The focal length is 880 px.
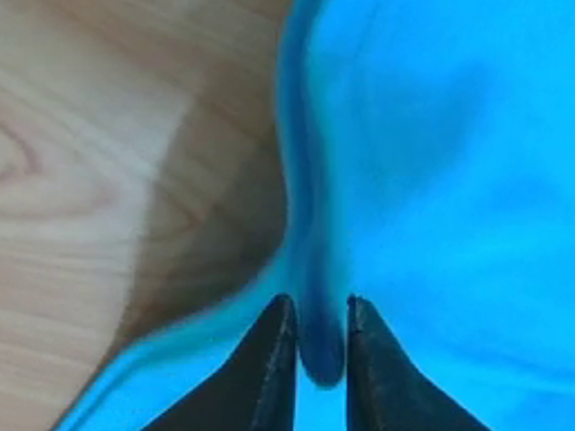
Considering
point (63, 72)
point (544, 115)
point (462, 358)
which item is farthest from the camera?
point (462, 358)

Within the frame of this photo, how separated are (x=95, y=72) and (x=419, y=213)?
0.080 m

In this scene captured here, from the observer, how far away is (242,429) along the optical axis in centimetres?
9.0

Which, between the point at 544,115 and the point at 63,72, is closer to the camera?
the point at 63,72

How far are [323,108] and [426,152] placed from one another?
0.031 m

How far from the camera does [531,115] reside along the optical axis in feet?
0.653

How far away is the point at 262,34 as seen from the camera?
17.2 cm

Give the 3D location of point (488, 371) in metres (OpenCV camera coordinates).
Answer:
(0.055, 0.043, 0.237)

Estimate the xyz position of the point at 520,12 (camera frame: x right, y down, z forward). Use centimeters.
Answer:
(5.0, -4.3, 18.3)

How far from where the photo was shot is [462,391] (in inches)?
9.35

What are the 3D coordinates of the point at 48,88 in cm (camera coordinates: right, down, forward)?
(-4.5, -2.4, 16.5)

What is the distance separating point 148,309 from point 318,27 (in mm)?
75

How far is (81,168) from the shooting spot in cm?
17.6

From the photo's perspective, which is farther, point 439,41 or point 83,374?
point 83,374

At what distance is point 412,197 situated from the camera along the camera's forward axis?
19.8cm

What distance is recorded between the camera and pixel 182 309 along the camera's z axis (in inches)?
7.97

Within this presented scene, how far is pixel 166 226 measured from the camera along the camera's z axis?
18.9 cm

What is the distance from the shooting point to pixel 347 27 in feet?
0.567

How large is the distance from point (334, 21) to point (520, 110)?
54 millimetres

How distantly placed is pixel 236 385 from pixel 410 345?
12.5cm

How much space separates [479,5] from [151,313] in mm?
99

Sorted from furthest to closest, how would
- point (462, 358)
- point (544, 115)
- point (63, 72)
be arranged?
1. point (462, 358)
2. point (544, 115)
3. point (63, 72)

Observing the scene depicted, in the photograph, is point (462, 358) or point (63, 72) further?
point (462, 358)
